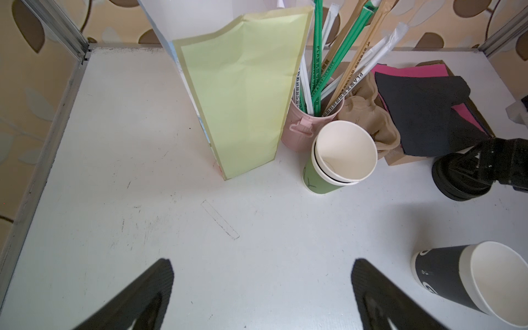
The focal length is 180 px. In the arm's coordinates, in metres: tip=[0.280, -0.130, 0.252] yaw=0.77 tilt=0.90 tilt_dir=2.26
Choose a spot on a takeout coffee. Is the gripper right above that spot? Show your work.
Takeout coffee: at (457, 282)
Where the gripper would land: (247, 260)
Gap right in the picture ~ 0.280 m
Gap up in the picture ~ -0.027 m
Picture right, in the arm's axes = (cos(yaw), sin(yaw)) = (cos(0.77), sin(0.77)) = (0.718, 0.696)
Picture up, in the arm's axes = (-sin(yaw), cos(yaw)) = (-0.696, 0.718)
Move = gap right * picture right + gap up * picture up = 0.280 * (0.718, 0.696) + (-0.027) * (-0.696, 0.718) = (0.220, 0.175) m
Goal = tip + move = (0.280, -0.130) + (0.220, 0.175) = (0.500, 0.045) m
Length of the move = sqrt(0.220**2 + 0.175**2) = 0.281 m
Lined up (within 0.02 m)? 0.281 >= 0.02, so no
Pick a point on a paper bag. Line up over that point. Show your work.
Paper bag: at (242, 94)
Where the gripper would land: (247, 260)
Gap right in the picture ~ -0.015 m
Gap up in the picture ~ 0.144 m
Picture right, in the arm's axes = (cos(yaw), sin(yaw)) = (cos(0.77), sin(0.77)) = (0.718, 0.696)
Picture up, in the arm's axes = (-sin(yaw), cos(yaw)) = (-0.696, 0.718)
Move = gap right * picture right + gap up * picture up = -0.015 * (0.718, 0.696) + 0.144 * (-0.696, 0.718) = (-0.111, 0.093) m
Goal = tip + move = (0.280, -0.130) + (-0.111, 0.093) = (0.169, -0.037) m
Length of the move = sqrt((-0.111)**2 + 0.093**2) = 0.145 m
Already lined up (within 0.02 m)? 0.145 >= 0.02, so no
